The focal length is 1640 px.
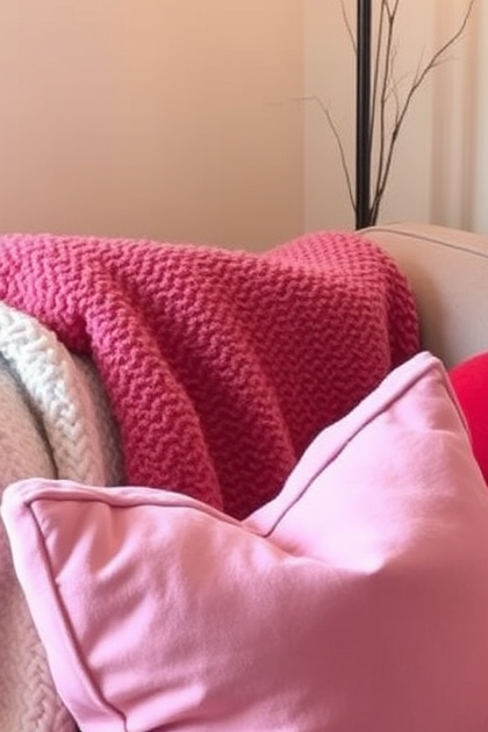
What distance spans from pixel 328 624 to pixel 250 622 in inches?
2.4

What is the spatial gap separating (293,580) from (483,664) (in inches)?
7.5

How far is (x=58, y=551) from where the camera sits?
1164 mm

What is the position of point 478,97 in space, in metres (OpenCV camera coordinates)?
(0.36, -0.42, 2.54)

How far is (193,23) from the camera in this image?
2.53 meters

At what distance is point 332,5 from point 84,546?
5.58 feet

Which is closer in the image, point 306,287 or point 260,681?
point 260,681

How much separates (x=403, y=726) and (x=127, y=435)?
370mm

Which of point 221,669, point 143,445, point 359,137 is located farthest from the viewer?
point 359,137

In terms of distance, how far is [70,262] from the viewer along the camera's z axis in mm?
1508

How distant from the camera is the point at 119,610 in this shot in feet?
3.82

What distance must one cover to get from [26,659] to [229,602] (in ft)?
0.68

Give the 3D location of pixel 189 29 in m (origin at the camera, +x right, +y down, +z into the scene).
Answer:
(-0.08, -0.51, 2.52)

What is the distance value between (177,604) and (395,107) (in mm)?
1617

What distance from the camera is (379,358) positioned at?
1.72 meters

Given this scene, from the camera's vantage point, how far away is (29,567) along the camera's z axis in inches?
46.0

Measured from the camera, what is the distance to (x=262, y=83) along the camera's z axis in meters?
2.67

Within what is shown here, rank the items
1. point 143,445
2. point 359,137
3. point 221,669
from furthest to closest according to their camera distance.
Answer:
point 359,137 > point 143,445 > point 221,669

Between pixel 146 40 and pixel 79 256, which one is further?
pixel 146 40

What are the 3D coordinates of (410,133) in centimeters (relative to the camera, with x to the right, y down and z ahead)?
(27, -38, 264)

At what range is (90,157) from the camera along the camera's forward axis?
94.7 inches

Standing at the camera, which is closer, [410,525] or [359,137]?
[410,525]

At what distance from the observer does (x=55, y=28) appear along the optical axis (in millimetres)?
2311
